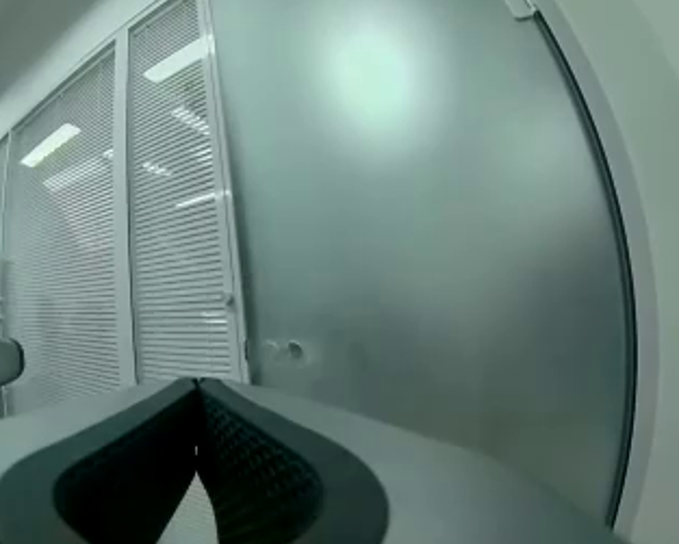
For point (x=131, y=360) and point (x=421, y=215), how much farther from the camera is the first?
=> 0.169 m.
depth of point (x=133, y=68)
=> 0.933 m.
Of the two, point (x=367, y=109) and point (x=92, y=382), which is closest to the camera?
=> Point (x=367, y=109).
What's the front-to-back distance from point (x=324, y=102) to point (x=7, y=324), relative to the camera?
=> 0.355 m.
What is the Euclidean distance between point (x=421, y=215) and point (x=133, y=68)?
=> 1.158 m.
